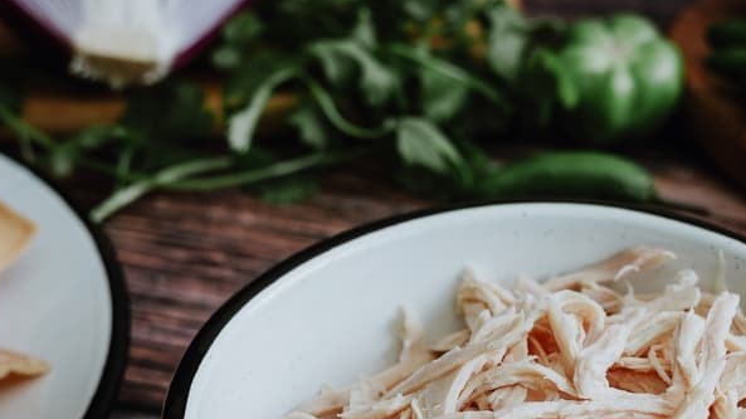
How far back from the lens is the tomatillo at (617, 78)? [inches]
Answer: 20.8 inches
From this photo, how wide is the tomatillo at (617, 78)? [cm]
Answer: 3.9 centimeters
